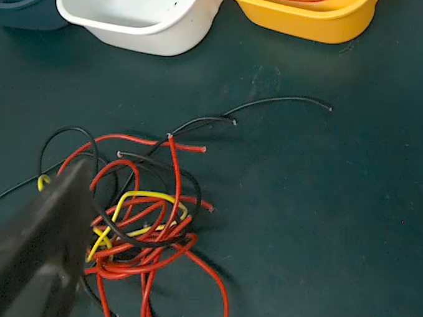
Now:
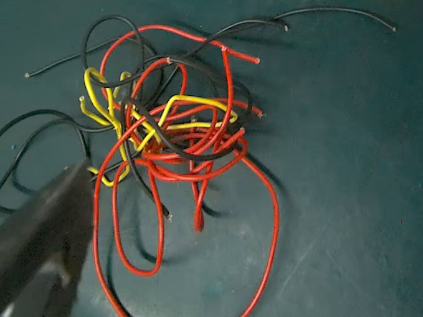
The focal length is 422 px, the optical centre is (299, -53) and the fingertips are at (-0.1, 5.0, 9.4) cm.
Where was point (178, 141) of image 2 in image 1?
[127, 235]
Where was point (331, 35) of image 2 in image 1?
[276, 123]
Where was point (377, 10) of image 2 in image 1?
[315, 95]
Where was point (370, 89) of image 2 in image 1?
[313, 169]
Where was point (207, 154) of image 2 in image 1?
[154, 242]
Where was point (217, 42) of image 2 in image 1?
[168, 142]
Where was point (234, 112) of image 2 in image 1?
[183, 205]
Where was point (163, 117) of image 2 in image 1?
[113, 220]
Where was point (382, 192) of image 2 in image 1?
[329, 271]
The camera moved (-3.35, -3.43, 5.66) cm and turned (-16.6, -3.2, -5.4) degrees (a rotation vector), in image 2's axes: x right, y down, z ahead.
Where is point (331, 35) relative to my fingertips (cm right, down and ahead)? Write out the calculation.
Same point in image 1: (276, 123)
Lens distortion: small, but non-square pixels can throw off triangulation
Estimated depth: about 33.8 cm
Right of the camera: about 2.6 cm
Down from the camera: about 6.6 cm
From the fingertips = (right, down, depth) - fingertips = (2.6, 6.6, 33.8) - (-0.1, 5.0, 9.4) = (2.7, 1.6, 24.4) cm
Between the fingers? no
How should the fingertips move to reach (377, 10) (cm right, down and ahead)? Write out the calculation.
Same point in image 1: (315, 95)
Lens distortion: small
Without the rotation = (315, 95) rotated by (16.6, 3.2, 5.4) degrees = (330, -31)
Disparity in x = 330 - 377 = -47 px
Pixels from centre = 330 - 299 = 31 px
Depth = (focal length * move right - pixels from centre * move ahead) / disparity = (422 * (-3.35) - 31 * 5.66) / (-47) = (-1413.7 - 175.46) / (-47) = -1589.16 / (-47) = 33.8 cm
Right of the camera: about 6.2 cm
Down from the camera: about 4.8 cm
From the fingertips = (right, down, depth) - fingertips = (6.2, 4.8, 33.8) - (-0.1, 5.0, 9.4) = (6.3, -0.2, 24.4) cm
Between the fingers? no
